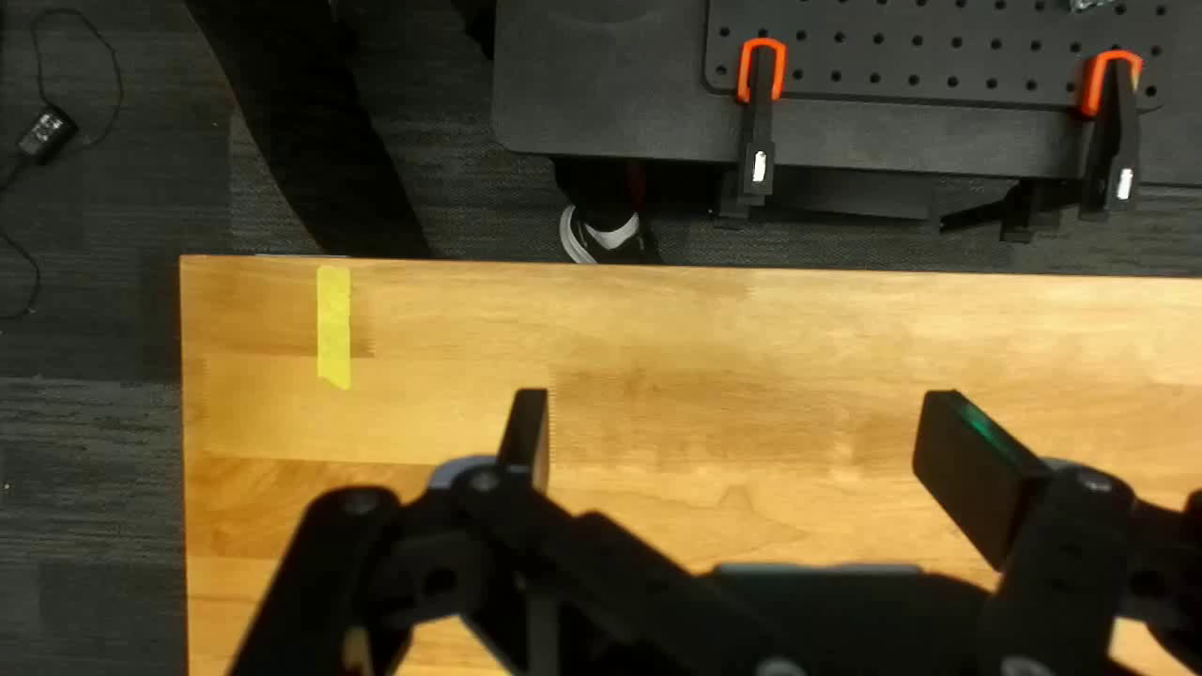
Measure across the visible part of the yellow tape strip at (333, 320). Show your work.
True size ≈ 8.9 cm
Opposite edges: (333, 266), (333, 386)
Apparent size = 386 - 266 = 120 px
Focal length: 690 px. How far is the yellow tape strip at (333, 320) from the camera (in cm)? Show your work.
Distance = focal length × true size / apparent size = 690 × 8.9 / 120 = 51.2 cm
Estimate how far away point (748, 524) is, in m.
0.502
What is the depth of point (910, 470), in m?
0.494
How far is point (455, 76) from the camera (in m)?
1.284
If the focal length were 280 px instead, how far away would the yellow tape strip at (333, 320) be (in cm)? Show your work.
Distance = focal length × true size / apparent size = 280 × 8.9 / 120 = 20.8 cm
